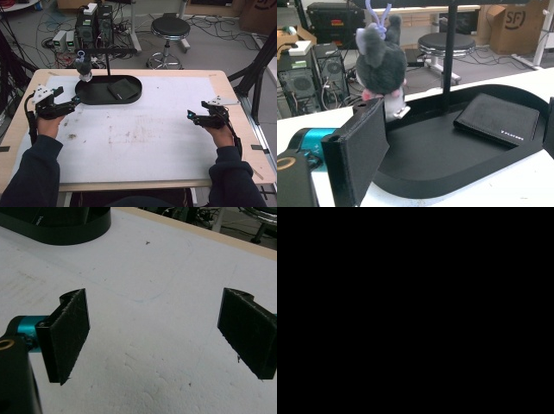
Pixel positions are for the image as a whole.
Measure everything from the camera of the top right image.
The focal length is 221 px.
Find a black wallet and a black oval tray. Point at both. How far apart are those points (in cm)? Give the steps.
Black wallet: at (497, 120), depth ≈ 33.4 cm
Black oval tray: at (434, 164), depth ≈ 27.2 cm
Gap across the image ≈ 10.6 cm
Depth gap = 33.4 − 27.2 = 6.2 cm
Distance = √(gap across the image² + depth gap²) = √(10.6² + 6.2²) = 12.3 cm
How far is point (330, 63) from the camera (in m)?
1.42
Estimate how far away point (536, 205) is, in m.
0.23
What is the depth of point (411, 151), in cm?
29.0
